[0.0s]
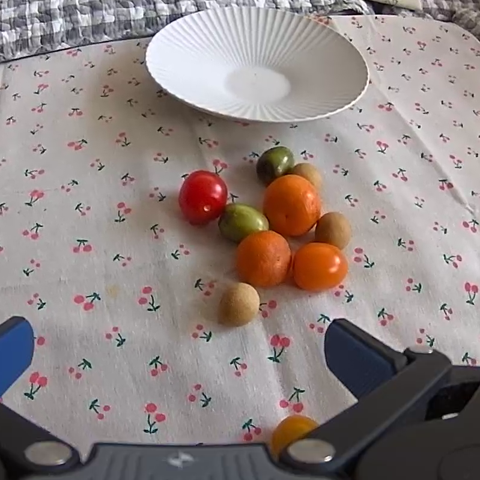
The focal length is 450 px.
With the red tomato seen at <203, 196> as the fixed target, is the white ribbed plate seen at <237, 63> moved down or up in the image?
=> down
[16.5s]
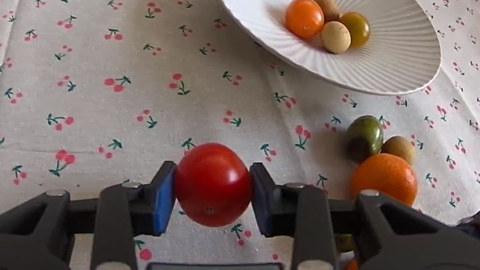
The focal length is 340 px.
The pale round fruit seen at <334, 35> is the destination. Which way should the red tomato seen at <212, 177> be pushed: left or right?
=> right
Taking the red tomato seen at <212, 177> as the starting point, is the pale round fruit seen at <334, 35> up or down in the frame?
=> up
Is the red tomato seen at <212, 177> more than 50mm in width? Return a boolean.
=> False
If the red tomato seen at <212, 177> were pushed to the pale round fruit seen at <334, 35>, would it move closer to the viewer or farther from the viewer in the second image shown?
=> farther
